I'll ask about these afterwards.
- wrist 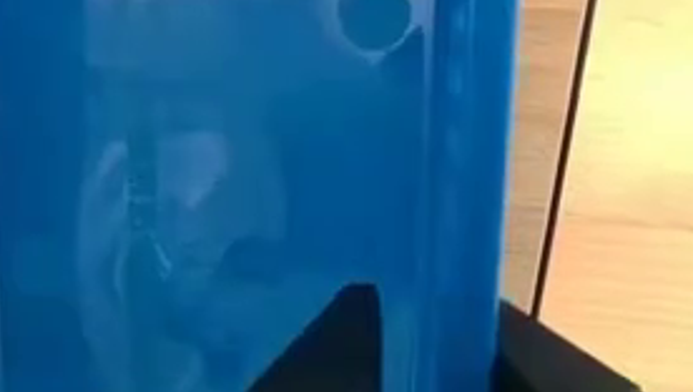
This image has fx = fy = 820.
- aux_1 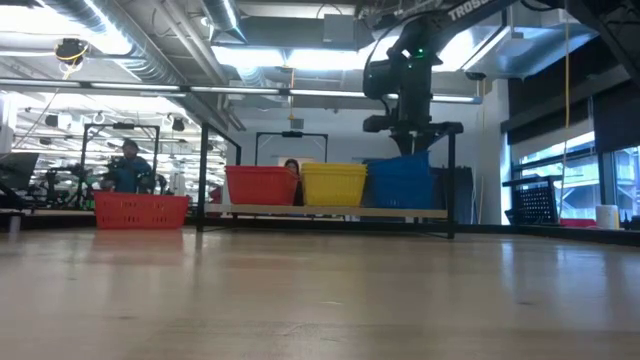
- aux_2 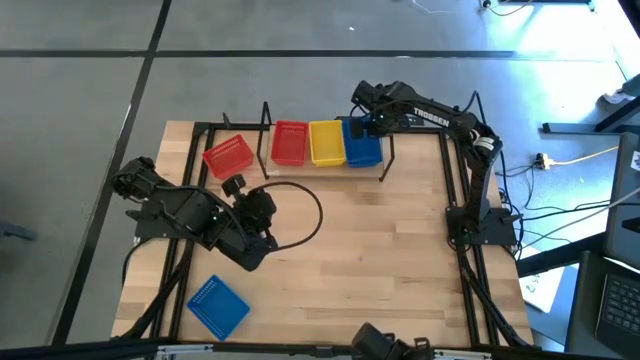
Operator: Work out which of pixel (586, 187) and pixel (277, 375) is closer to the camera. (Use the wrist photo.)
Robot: pixel (277, 375)
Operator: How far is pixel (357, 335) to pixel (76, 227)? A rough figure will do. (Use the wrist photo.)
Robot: 11 cm
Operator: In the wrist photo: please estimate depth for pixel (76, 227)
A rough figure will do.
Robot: 18 cm
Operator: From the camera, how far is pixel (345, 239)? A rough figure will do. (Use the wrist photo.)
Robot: 17 cm
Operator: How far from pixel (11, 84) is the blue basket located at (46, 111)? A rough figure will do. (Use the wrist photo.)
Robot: 1 cm
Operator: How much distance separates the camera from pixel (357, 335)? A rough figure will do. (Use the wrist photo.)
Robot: 8 cm
